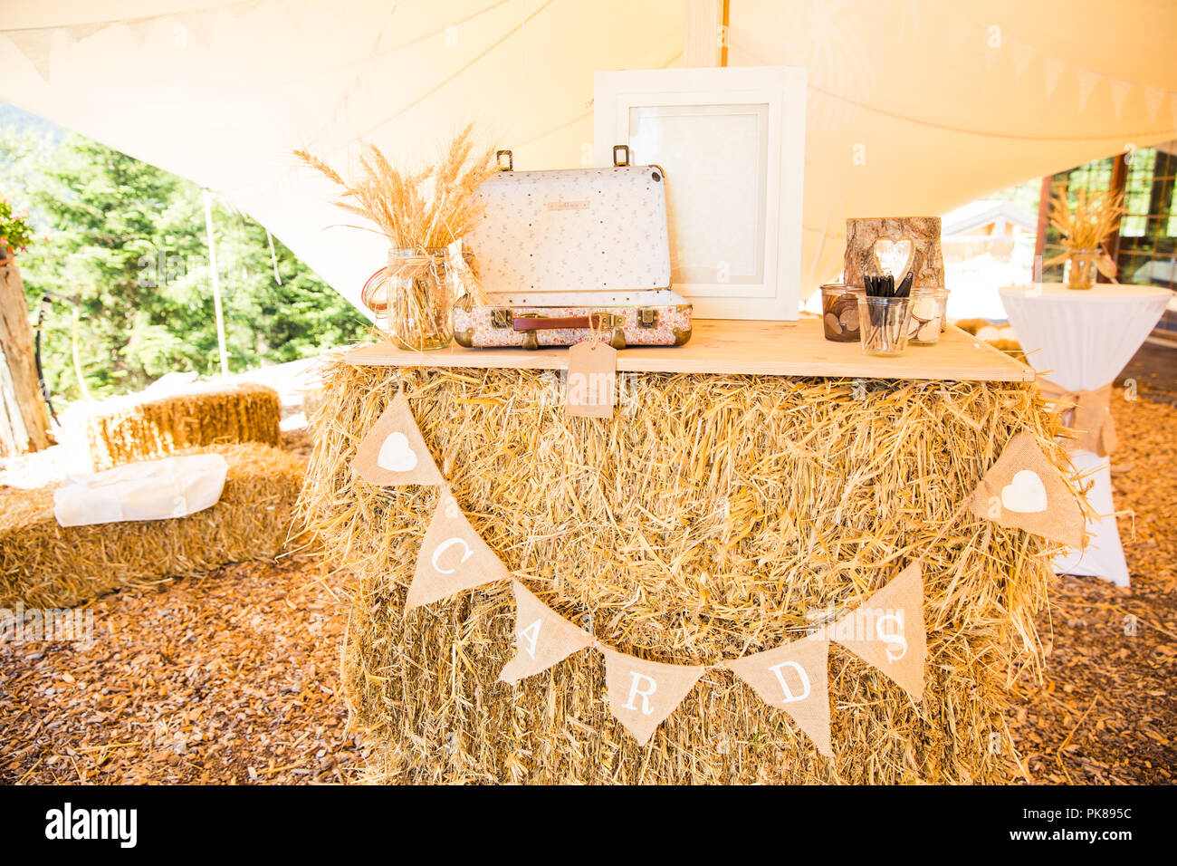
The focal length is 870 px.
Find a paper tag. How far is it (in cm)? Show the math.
Position in the image: (592, 380)
Edge pixels: (589, 418), (593, 341)
Size in pixels = √((593 - 589)² + (418 - 341)²) = 77 px
Actual size ≈ 12.3 cm
Depth = focal length × actual size / size in pixels = 870 × 12.3 / 77 = 139.0 cm
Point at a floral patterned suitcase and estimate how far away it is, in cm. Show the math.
Position in the image: (572, 261)
Edge pixels: (475, 270), (669, 249)
Size in pixels = √((669 - 475)² + (270 - 249)²) = 195 px
Actual size ≈ 35.0 cm
Depth = focal length × actual size / size in pixels = 870 × 35.0 / 195 = 156.2 cm
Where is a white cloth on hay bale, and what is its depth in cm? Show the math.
Position in the image: (141, 490)
Edge pixels: (53, 506), (224, 475)
Size in pixels = √((224 - 53)² + (506 - 475)²) = 174 px
Actual size ≈ 51.7 cm
Depth = focal length × actual size / size in pixels = 870 × 51.7 / 174 = 258.5 cm
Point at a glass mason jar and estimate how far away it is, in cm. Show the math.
Position in the image: (413, 298)
Edge pixels: (404, 250), (423, 350)
Size in pixels = √((423 - 404)² + (350 - 250)²) = 102 px
Actual size ≈ 17.4 cm
Depth = focal length × actual size / size in pixels = 870 × 17.4 / 102 = 148.4 cm
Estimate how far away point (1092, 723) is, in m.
1.922
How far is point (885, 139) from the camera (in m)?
2.994
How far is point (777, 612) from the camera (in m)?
1.430
